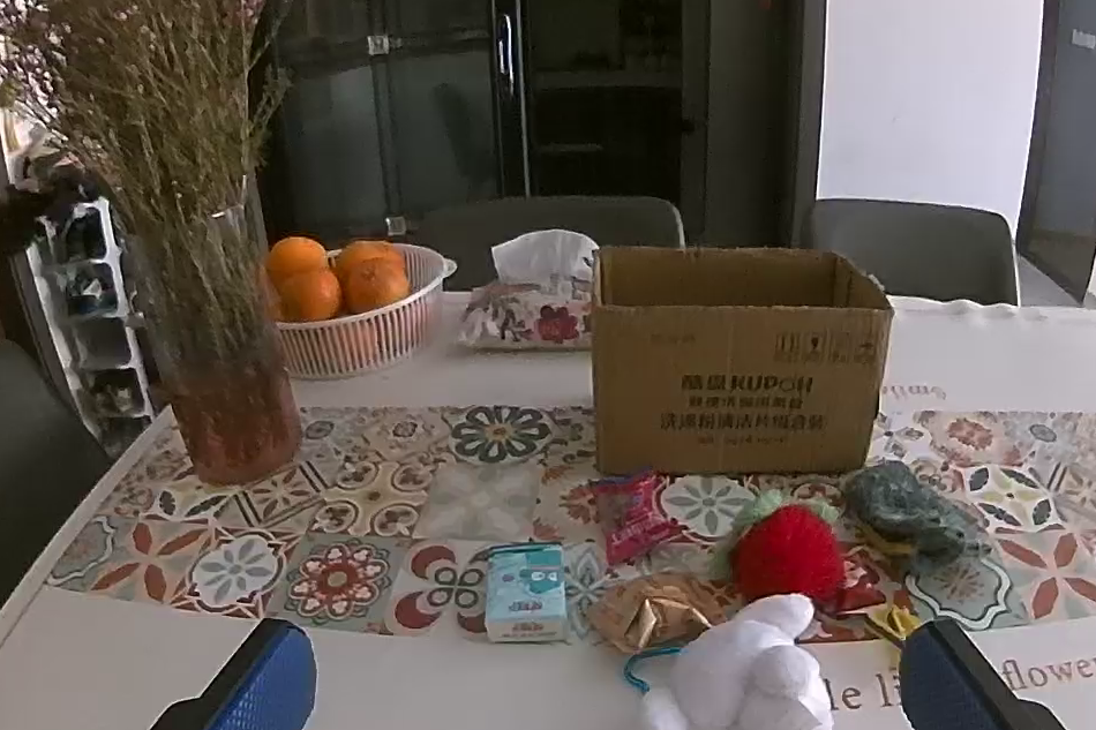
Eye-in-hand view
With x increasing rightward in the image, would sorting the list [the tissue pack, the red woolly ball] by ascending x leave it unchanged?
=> Yes.
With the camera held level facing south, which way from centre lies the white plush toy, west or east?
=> West.
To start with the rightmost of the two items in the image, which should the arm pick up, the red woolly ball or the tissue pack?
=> The red woolly ball.
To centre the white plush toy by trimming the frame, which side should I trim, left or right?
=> Left.
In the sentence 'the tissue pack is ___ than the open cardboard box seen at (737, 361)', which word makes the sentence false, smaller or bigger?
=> Bigger.
